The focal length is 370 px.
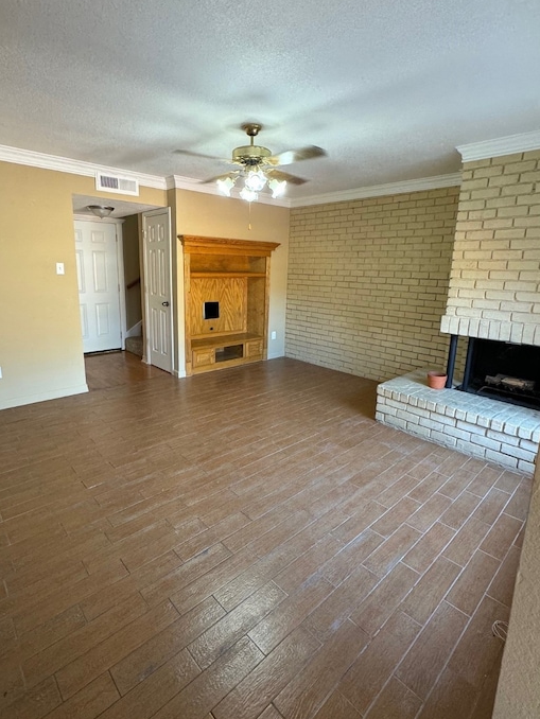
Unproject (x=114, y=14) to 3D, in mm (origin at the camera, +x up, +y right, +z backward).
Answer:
(1442, -652, -1398)

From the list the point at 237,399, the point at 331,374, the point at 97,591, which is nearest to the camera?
the point at 97,591

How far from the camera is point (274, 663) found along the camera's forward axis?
4.91 feet

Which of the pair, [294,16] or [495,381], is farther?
[495,381]

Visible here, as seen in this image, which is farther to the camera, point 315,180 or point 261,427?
point 315,180

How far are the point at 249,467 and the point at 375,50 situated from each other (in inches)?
103

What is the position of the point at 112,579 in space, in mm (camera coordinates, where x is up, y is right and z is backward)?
(-1050, -763, -1798)

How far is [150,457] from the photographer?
9.37 ft

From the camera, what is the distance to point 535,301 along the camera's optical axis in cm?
290

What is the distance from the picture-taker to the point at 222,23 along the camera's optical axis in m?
1.47

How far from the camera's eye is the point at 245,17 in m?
1.44

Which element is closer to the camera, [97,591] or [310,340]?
[97,591]

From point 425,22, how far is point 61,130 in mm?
2632

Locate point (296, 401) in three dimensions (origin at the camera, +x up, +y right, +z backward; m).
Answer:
(-0.45, 0.28, -4.15)

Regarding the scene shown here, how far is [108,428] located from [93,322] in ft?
10.4

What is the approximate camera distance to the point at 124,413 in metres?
3.64

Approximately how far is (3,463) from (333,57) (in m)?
3.35

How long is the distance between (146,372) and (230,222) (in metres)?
2.38

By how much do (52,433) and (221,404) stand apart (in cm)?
160

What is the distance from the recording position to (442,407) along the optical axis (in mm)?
3203

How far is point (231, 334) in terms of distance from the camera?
5.77 meters

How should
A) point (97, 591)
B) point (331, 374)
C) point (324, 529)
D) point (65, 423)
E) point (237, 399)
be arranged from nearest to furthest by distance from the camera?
point (97, 591) → point (324, 529) → point (65, 423) → point (237, 399) → point (331, 374)

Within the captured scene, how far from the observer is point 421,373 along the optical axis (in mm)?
4070
